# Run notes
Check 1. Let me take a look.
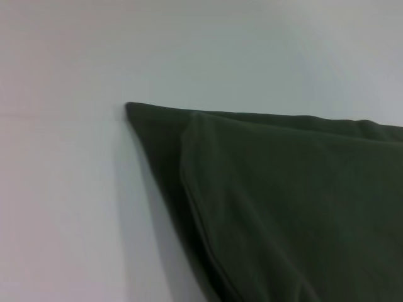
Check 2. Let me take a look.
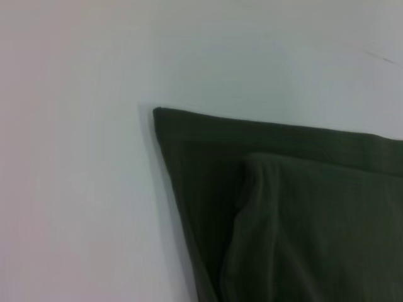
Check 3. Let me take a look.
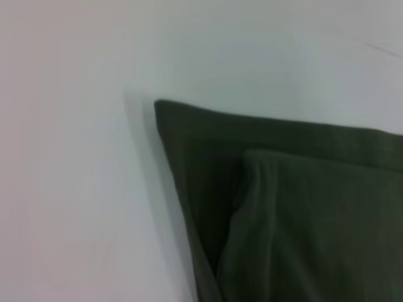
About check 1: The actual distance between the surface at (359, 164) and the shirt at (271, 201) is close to five inches.
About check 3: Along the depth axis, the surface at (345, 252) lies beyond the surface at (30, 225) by three inches.
